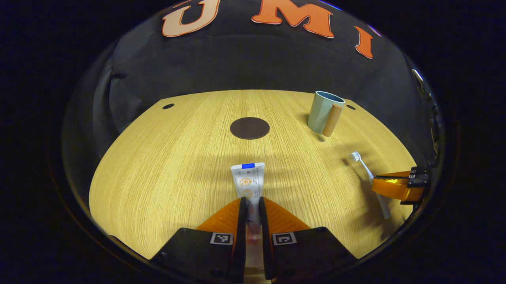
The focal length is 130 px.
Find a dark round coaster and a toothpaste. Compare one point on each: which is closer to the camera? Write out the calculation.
Dark round coaster: pixel (248, 127), depth ≈ 30.2 cm
Toothpaste: pixel (248, 172), depth ≈ 12.6 cm
Comparison: 12.6 < 30.2
Answer: toothpaste
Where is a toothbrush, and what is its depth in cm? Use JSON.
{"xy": [355, 155], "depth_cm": 19.5}
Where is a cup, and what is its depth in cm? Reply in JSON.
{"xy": [325, 99], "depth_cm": 22.5}
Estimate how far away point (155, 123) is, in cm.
33.4
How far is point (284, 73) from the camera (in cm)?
53.8
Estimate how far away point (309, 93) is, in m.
0.60
